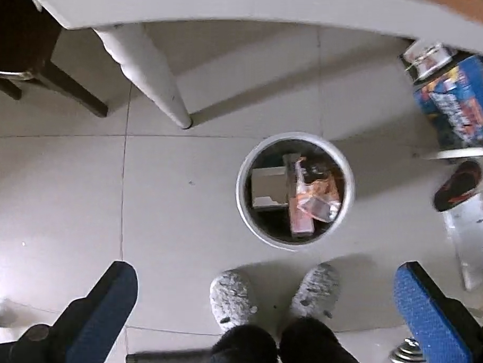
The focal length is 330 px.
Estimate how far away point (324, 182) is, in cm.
66.1
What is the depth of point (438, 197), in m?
0.942
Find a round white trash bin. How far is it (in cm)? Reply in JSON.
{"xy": [248, 221], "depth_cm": 64.1}
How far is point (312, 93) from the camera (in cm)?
95.2
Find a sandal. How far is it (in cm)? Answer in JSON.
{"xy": [457, 184], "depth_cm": 94.1}
